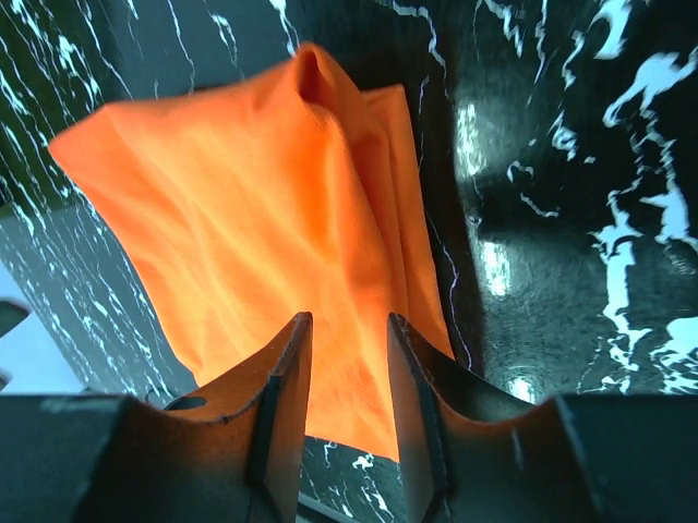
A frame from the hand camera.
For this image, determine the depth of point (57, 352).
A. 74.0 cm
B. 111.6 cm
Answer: A
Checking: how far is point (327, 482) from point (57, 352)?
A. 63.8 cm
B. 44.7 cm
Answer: A
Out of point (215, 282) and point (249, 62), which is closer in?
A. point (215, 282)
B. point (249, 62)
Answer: B
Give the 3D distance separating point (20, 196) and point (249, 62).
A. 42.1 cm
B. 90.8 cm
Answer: A
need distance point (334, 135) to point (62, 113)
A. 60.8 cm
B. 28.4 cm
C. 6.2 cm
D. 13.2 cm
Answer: B
